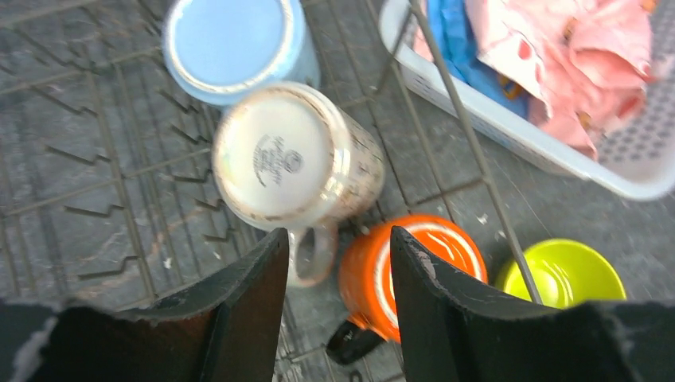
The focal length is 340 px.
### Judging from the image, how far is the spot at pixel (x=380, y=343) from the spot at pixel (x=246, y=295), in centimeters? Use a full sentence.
The 3D distance between the spot at pixel (x=380, y=343) and the spot at pixel (x=246, y=295) comes to 15.2 cm.

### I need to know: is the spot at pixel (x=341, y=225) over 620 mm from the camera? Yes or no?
no

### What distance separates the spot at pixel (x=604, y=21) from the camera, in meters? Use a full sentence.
The camera is separated from the spot at pixel (x=604, y=21) by 0.349 m.

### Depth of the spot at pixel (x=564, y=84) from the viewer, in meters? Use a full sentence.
The spot at pixel (x=564, y=84) appears at a camera distance of 0.345 m.

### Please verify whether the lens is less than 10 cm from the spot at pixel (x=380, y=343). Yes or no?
no

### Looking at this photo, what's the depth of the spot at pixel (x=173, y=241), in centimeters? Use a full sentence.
Looking through the camera, the spot at pixel (x=173, y=241) is about 32.9 cm away.

